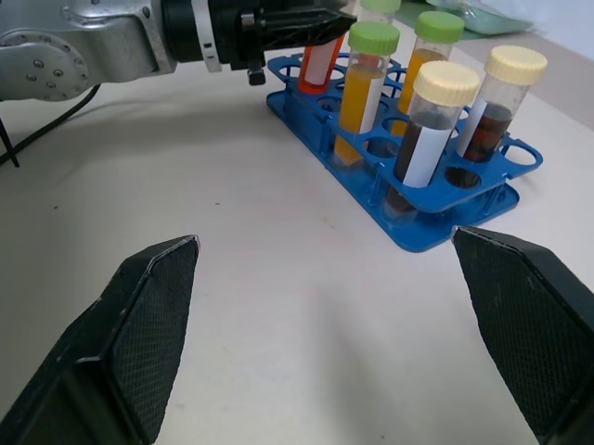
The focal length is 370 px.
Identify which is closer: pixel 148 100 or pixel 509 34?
pixel 148 100

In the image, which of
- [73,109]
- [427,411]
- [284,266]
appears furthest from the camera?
[73,109]

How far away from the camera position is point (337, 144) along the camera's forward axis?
0.314m

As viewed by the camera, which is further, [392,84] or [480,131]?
[392,84]

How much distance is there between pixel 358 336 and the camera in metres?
0.216

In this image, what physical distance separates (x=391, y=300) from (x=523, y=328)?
0.167 meters

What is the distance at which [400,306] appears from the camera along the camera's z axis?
23.3 centimetres

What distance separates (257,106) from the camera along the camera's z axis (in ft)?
1.297

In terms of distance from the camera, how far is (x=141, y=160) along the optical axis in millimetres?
313

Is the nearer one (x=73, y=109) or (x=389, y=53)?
(x=389, y=53)

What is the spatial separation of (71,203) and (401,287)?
245mm

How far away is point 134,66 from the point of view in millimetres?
266

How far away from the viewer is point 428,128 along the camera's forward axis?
0.225 metres

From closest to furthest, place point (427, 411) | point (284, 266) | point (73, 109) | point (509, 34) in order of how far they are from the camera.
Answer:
point (427, 411), point (284, 266), point (73, 109), point (509, 34)

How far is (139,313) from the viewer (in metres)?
0.065

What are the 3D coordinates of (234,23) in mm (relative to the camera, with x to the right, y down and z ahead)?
(-40, -139, 256)

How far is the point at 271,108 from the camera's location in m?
0.384

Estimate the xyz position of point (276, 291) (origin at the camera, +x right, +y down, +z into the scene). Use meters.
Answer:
(-0.010, 0.044, 0.233)

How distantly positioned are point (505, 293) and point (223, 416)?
151 mm

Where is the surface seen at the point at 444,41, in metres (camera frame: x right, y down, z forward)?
(0.116, -0.137, 0.277)

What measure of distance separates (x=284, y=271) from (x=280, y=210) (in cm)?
5.9

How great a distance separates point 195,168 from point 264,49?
0.110 meters

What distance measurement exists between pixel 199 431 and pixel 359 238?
0.536ft
